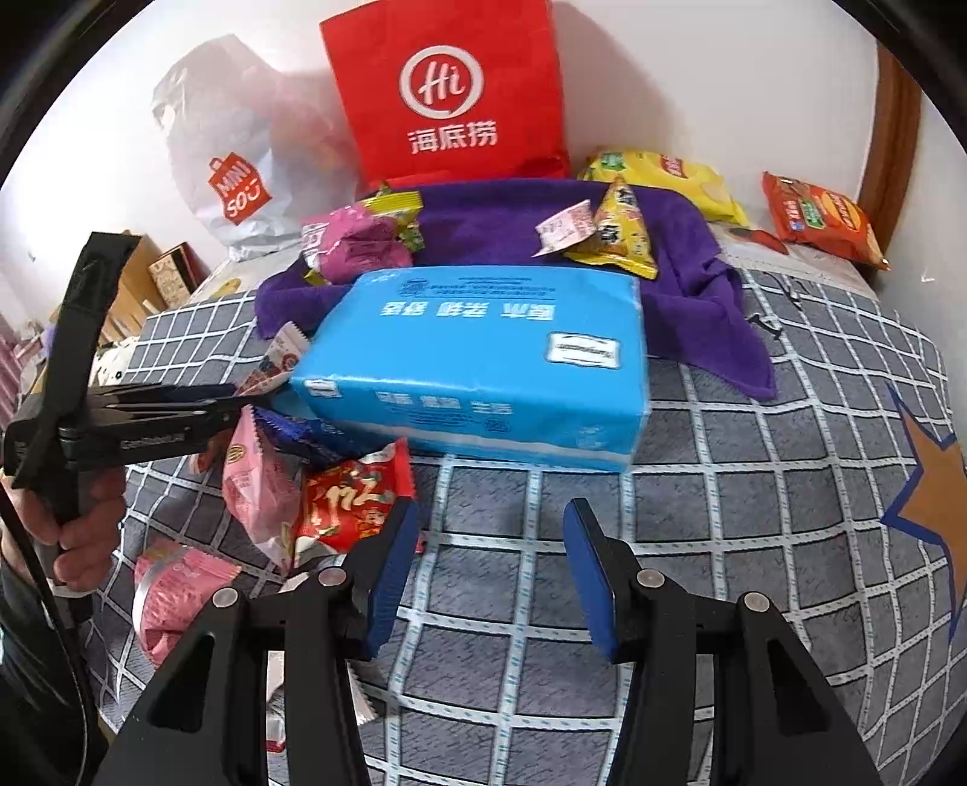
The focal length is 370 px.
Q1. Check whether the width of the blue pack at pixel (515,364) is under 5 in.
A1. Yes

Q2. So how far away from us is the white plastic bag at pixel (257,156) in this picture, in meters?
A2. Approximately 0.283 m

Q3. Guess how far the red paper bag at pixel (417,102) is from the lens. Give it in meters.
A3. Approximately 0.272 m

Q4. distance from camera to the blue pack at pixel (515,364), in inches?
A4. Approximately 5.4 in

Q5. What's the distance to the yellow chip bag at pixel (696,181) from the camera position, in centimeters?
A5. Approximately 30.1 cm

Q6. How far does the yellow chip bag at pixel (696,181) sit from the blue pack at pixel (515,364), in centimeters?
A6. Approximately 35.4 cm

